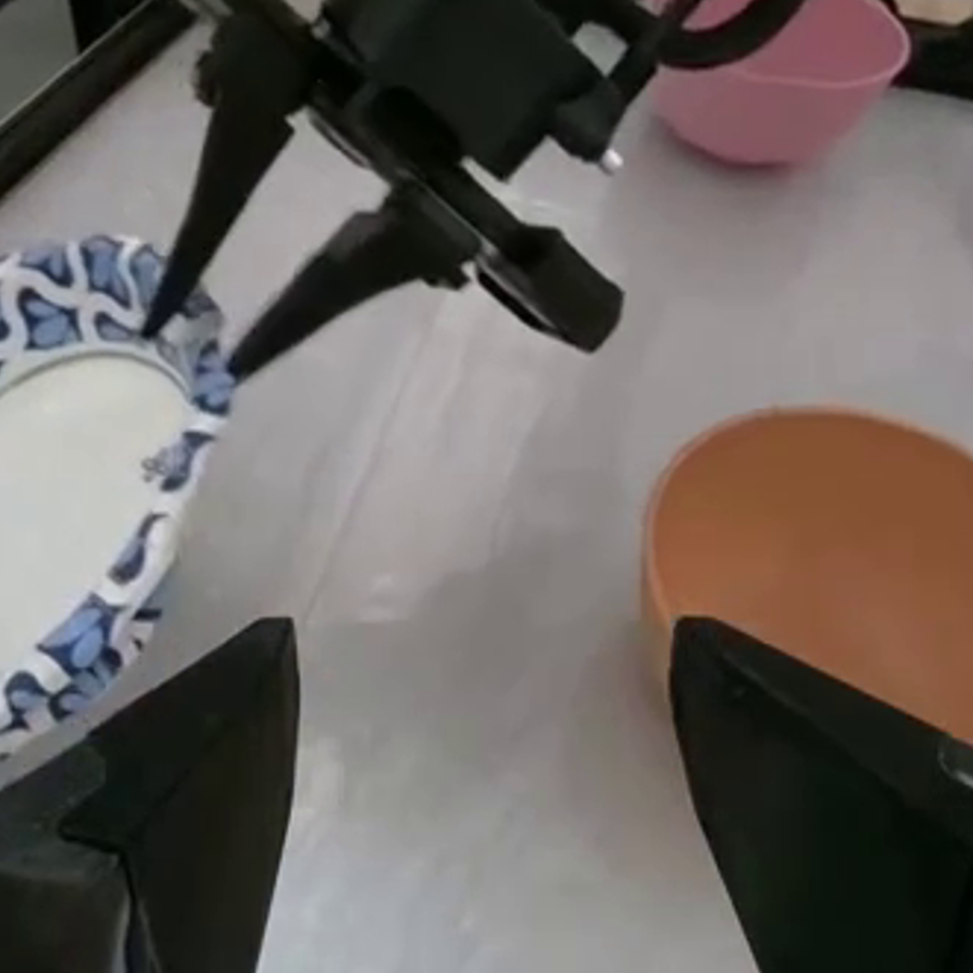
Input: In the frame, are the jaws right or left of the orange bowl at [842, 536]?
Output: left
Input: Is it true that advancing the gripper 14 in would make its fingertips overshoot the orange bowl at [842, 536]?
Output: yep
